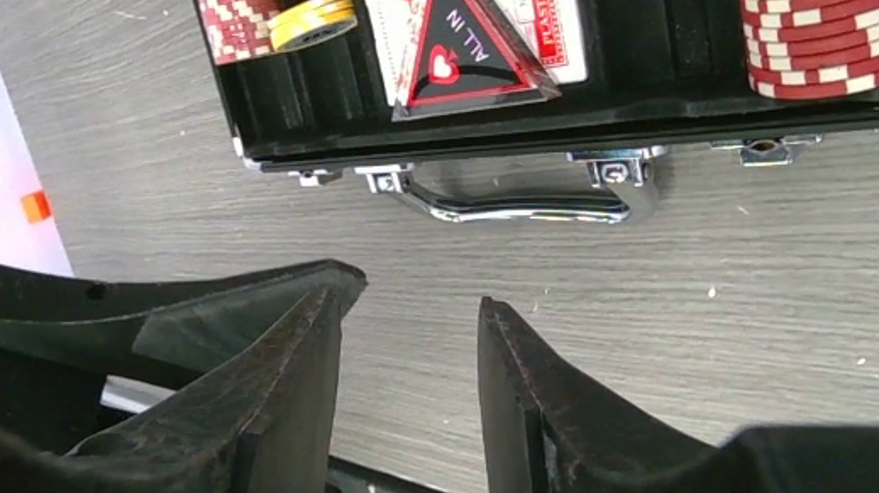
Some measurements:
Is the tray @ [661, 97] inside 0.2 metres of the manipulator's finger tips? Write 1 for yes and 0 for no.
1
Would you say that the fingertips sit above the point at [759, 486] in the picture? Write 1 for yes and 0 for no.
1
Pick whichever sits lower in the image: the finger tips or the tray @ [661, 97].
the finger tips
